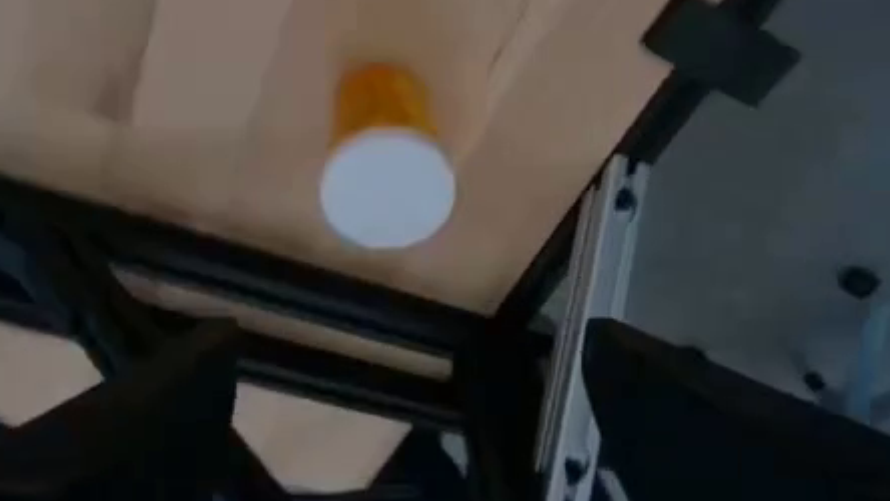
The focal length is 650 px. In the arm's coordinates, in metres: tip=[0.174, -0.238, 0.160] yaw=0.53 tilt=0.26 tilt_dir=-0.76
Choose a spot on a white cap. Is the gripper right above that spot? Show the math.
White cap: pixel (385, 177)
Where the gripper would land: (354, 33)
Error right in the image: about 0.006 m
Error up in the image: about -0.027 m
Image right, in the arm's axes = (cos(yaw), sin(yaw)) = (cos(0.53), sin(0.53)) = (0.863, 0.506)
Image up, in the arm's axes = (-sin(yaw), cos(yaw)) = (-0.506, 0.863)
Move = error right * image right + error up * image up = 0.006 * (0.863, 0.506) + (-0.027) * (-0.506, 0.863) = (0.019, -0.020) m
Target = tip + move = (0.174, -0.238) + (0.019, -0.020) = (0.193, -0.258) m
Length of the move = sqrt(0.019^2 + (-0.020)^2) = 0.028 m
Lined up (within 0.02 m)? 0.028 >= 0.02, so no
